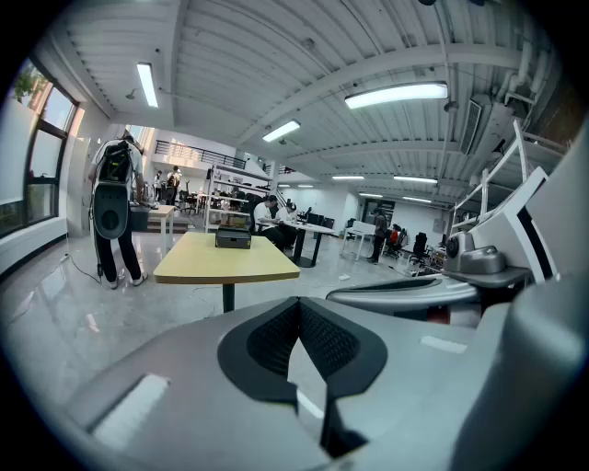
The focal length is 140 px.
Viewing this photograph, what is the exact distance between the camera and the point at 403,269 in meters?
5.532

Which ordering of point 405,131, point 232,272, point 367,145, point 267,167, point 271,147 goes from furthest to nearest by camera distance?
point 267,167 → point 271,147 → point 367,145 → point 405,131 → point 232,272

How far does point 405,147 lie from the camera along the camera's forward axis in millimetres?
3731

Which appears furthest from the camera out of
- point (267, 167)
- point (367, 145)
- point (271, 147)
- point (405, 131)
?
point (267, 167)

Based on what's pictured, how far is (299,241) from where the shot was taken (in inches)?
175.04

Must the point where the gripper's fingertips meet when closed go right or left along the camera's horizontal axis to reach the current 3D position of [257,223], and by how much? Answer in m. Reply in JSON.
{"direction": "left", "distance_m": 1.123}

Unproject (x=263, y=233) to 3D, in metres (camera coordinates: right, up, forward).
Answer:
(-0.969, -0.054, 3.961)

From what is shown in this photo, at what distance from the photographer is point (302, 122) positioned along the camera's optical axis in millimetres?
4211

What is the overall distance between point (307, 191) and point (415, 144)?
22.468 ft

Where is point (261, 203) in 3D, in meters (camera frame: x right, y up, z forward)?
(-1.030, 0.809, 3.948)

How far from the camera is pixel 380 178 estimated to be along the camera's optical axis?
7535mm

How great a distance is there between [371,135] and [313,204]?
5672mm

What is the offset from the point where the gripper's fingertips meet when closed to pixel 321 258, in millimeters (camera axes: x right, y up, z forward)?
(917, -989, 5004)

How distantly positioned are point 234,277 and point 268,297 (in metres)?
1.898

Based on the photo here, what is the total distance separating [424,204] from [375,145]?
7.274m

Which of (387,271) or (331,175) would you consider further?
(331,175)

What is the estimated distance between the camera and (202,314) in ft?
5.449

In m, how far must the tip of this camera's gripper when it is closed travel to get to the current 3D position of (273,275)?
0.899

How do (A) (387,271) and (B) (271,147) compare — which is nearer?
(A) (387,271)

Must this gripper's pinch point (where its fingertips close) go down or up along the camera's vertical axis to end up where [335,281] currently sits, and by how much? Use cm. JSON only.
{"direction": "down", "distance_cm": 130.5}

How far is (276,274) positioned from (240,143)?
7.398m

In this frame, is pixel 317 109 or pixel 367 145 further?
pixel 367 145

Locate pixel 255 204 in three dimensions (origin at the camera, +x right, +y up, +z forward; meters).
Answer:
(-1.251, 0.803, 4.032)

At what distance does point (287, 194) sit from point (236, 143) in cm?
484.1

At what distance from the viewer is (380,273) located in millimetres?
4667

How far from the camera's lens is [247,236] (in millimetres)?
1320

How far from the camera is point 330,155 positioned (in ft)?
20.046
